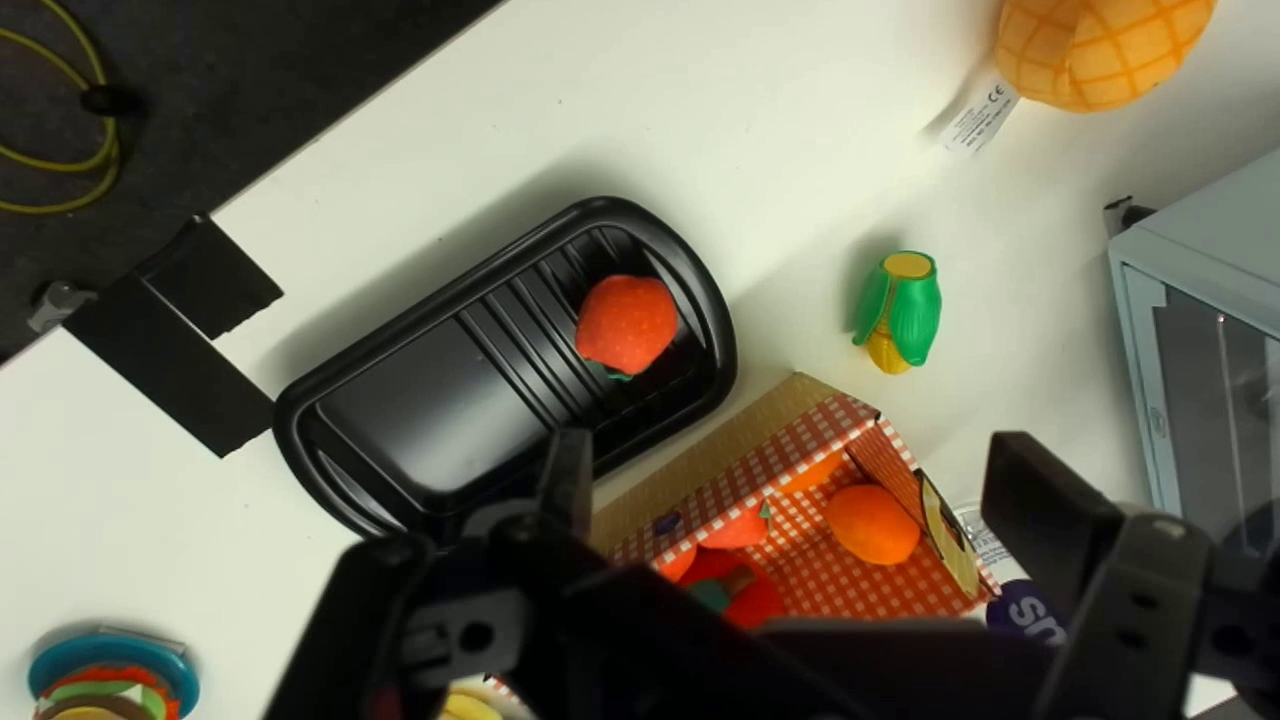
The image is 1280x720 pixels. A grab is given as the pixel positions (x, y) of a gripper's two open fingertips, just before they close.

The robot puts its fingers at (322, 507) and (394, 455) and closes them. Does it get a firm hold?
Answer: Yes

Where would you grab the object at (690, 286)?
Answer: [[423, 269], [521, 388]]

